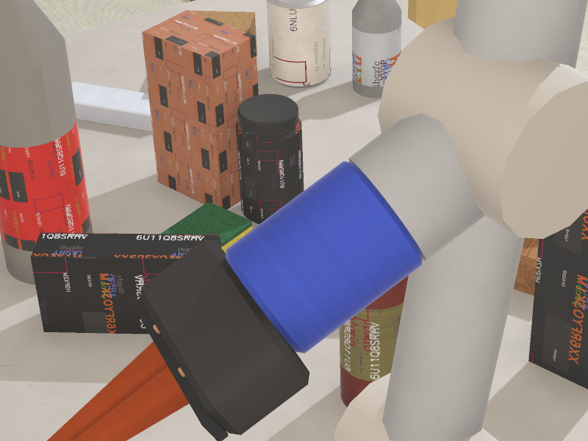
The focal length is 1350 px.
Operator: Is the box at pixel (198, 103) nearer to the point the photo was taken from than the block at pixel (112, 106)? Return a boolean.
Robot: true
Operator: how far away is the box at pixel (198, 103) from the jar at pixel (268, 154)
Reply in plain English.
Robot: Straight-line distance, the jar at pixel (268, 154) to the box at pixel (198, 103): 0.09 meters.
Operator: Depth estimate for the jar at pixel (268, 154), please. Answer in a sentence.
Robot: Seen from the camera, the jar at pixel (268, 154) lies at a depth of 1.31 meters.
Operator: Looking at this photo, is the point at (280, 334) farther from the camera than the point at (311, 10)? Return a boolean.
Robot: false
Operator: Need depth of the point at (65, 149) from the camera. Tell me briefly.
Robot: The point at (65, 149) is at a depth of 1.23 meters.
Operator: Next: the point at (481, 125) or the point at (159, 128), which is closer to the camera? Answer in a sentence.
Robot: Of the point at (481, 125) and the point at (159, 128), the shallower in depth is the point at (481, 125).
